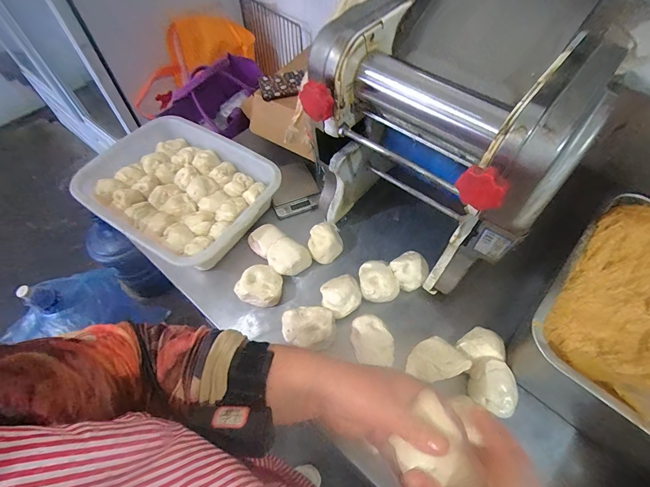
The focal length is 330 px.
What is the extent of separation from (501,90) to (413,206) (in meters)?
0.32

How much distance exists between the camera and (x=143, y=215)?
0.62 m

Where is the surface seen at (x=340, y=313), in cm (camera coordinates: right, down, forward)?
(2.5, 11.5, 54.5)

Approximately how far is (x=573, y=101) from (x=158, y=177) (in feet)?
2.21

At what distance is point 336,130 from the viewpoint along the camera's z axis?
1.491ft

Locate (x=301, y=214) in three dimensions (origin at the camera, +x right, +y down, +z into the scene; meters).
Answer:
(-0.048, -0.061, 0.692)

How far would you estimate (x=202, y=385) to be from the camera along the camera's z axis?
299mm

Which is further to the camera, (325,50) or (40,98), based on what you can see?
(40,98)

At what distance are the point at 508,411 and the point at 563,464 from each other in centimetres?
10.5

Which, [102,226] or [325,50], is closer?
[325,50]

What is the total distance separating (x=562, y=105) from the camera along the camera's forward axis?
0.983 ft

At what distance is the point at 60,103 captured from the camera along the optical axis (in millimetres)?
1588

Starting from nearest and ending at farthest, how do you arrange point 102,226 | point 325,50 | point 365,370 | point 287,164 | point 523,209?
point 365,370 → point 523,209 → point 325,50 → point 287,164 → point 102,226

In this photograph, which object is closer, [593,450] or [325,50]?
[325,50]

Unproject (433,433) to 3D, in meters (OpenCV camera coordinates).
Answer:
(0.087, 0.153, 0.267)

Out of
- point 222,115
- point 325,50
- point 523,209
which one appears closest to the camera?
point 523,209

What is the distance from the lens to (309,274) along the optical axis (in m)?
0.61

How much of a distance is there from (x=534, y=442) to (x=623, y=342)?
0.624 feet

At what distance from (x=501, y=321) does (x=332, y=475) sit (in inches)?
32.62

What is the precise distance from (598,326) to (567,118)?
1.047 ft

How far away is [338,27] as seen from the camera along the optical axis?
37.8 cm

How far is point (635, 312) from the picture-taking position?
46.0 centimetres

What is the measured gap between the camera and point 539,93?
311 millimetres
